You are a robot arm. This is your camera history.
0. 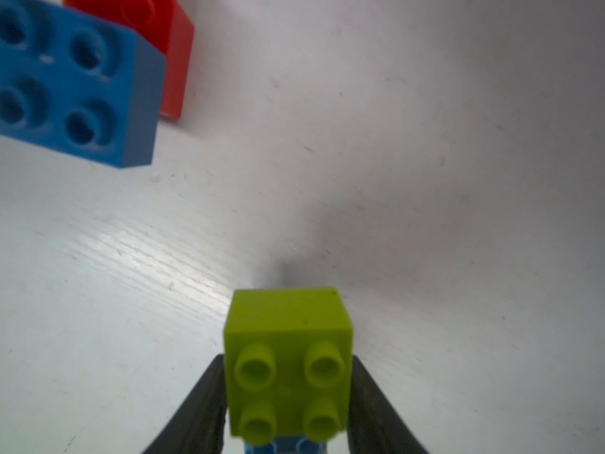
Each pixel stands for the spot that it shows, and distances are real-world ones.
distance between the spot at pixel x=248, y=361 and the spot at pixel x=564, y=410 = 21 centimeters
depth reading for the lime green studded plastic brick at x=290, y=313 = 7 centimeters
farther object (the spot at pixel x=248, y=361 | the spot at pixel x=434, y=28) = the spot at pixel x=434, y=28
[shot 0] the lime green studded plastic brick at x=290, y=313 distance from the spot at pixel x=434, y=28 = 11 centimeters
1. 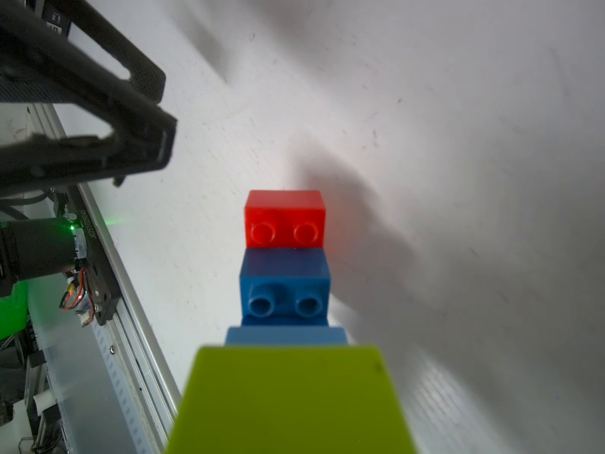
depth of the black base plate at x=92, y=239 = 27 centimeters
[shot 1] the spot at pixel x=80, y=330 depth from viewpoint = 35 centimeters
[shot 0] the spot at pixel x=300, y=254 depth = 12 centimeters
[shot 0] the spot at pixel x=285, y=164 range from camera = 11 centimeters
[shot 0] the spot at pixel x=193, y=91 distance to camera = 9 centimeters
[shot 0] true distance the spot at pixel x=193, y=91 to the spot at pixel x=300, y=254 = 8 centimeters
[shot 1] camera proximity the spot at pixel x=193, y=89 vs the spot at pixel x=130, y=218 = the spot at pixel x=193, y=89
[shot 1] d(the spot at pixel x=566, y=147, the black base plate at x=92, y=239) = 38 centimeters
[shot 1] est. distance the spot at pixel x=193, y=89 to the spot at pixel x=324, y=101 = 9 centimeters
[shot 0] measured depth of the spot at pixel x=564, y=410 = 17 centimeters
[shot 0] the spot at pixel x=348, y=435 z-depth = 9 centimeters
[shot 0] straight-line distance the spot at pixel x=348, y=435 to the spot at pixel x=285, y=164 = 10 centimeters
